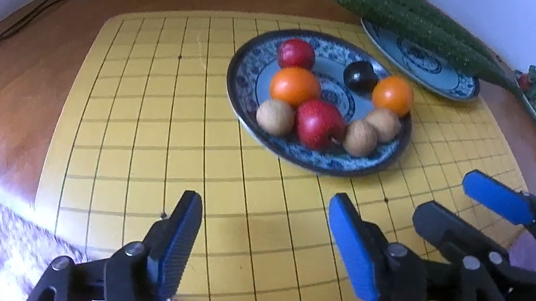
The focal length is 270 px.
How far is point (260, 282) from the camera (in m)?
0.123
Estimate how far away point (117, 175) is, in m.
0.144
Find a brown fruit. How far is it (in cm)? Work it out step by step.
Position in the image: (360, 140)
Edges: (356, 156), (366, 121)
Apparent size = √((366 - 356)² + (156 - 121)²) = 36 px
Real size ≈ 2.3 cm
Distance = focal length · real size / apparent size = 270 · 2.3 / 36 = 17.2 cm
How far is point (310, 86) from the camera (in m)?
0.168
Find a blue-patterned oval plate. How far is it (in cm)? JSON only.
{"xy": [425, 67], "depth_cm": 26.3}
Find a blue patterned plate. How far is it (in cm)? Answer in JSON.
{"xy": [252, 70], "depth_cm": 20.4}
